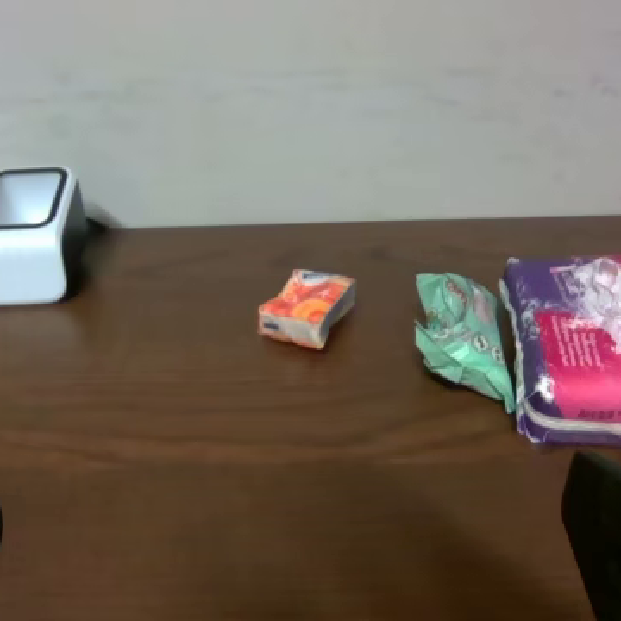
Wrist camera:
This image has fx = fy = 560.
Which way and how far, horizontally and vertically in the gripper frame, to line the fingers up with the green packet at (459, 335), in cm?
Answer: right by 12.1 cm, down by 9.4 cm
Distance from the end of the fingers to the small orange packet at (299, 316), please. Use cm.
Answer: about 30.8 cm
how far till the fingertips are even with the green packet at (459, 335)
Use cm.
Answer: about 24.8 cm
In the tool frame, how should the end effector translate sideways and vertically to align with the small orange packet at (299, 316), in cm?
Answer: right by 2.0 cm, down by 10.0 cm
